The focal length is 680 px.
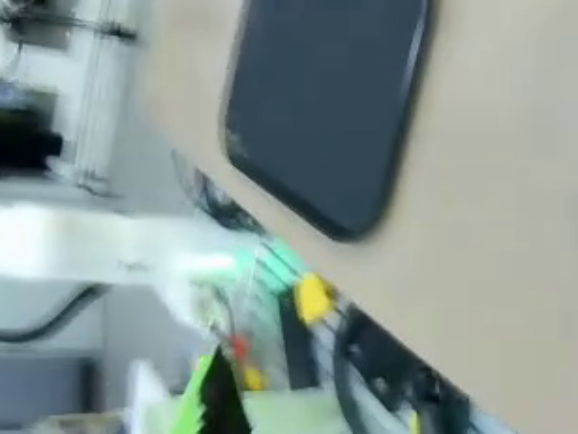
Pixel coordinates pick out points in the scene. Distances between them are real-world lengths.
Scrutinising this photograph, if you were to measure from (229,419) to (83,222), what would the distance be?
928 mm

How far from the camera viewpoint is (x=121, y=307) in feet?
13.869

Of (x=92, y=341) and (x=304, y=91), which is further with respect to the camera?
(x=92, y=341)

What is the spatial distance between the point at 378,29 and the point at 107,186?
407.0 centimetres

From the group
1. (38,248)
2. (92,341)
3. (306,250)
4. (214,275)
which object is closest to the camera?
(306,250)

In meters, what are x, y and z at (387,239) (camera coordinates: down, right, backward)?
(0.019, 0.082, -0.565)

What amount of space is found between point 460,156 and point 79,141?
4.147m

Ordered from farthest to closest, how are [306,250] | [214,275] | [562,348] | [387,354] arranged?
1. [214,275]
2. [387,354]
3. [306,250]
4. [562,348]

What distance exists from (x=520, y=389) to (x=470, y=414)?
0.259 m

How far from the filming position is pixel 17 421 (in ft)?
15.027

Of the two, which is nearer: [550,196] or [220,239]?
[550,196]

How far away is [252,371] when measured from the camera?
1.078 metres

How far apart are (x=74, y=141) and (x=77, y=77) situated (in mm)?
410

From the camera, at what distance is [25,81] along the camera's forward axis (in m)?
4.080

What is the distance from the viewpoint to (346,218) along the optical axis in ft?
2.014

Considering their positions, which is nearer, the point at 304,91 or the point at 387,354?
the point at 304,91

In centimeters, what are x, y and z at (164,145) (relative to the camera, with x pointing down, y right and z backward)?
(-36.6, -66.4, -354.3)

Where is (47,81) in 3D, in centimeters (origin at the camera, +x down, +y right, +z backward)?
(-83.3, -157.2, -414.9)

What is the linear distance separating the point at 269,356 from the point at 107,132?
362.5 centimetres

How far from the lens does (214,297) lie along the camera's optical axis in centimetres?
109.7

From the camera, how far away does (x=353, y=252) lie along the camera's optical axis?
0.606 metres

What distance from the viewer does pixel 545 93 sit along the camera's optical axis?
0.423 metres

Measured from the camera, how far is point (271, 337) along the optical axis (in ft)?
3.401
